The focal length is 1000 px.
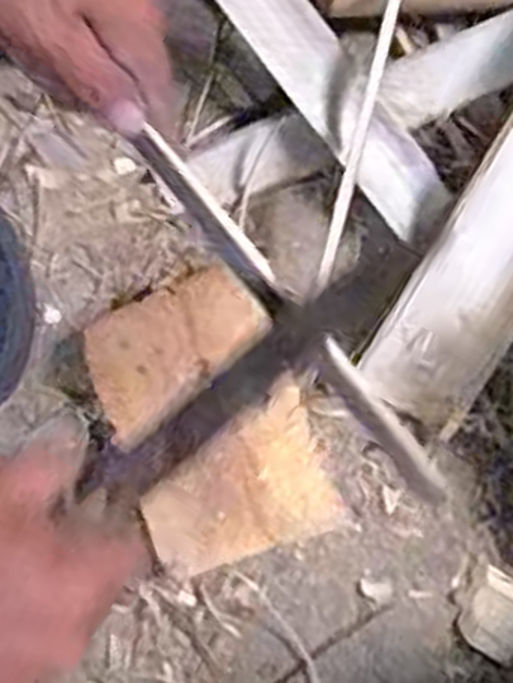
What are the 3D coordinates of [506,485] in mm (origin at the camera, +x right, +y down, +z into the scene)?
(151, 84, 662)

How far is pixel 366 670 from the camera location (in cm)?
64.9

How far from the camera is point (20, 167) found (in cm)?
64.6

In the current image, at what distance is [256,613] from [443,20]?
394 millimetres

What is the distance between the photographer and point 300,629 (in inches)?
25.37

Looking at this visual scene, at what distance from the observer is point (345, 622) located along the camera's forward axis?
2.137 feet

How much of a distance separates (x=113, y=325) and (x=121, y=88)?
0.216 meters

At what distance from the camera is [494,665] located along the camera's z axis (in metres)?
0.651

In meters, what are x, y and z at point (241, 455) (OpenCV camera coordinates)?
(-0.010, 0.064, 0.611)

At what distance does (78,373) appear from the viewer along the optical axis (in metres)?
0.646

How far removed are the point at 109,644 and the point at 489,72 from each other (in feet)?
1.386

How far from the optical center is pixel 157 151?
0.447m

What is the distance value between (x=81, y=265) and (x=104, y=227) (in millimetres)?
29

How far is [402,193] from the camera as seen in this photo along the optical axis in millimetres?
631

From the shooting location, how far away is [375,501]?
0.658 meters

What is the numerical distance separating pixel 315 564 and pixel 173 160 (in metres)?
0.303

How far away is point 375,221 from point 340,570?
0.701 ft

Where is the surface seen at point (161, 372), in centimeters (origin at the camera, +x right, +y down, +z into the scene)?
(-5.7, 1.7, 60.4)
